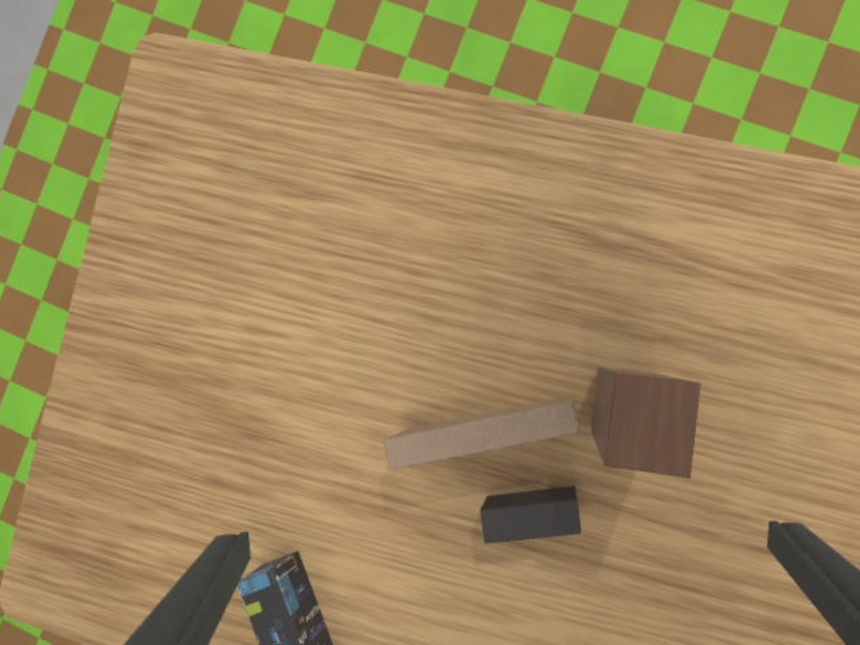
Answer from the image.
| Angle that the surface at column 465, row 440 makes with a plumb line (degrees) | 90 degrees |
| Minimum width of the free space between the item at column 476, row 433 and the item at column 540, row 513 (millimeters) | 33mm |
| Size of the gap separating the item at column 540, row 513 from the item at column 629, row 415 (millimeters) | 35mm |
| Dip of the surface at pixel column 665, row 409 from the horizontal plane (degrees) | 0 degrees |
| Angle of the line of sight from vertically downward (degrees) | 11 degrees |
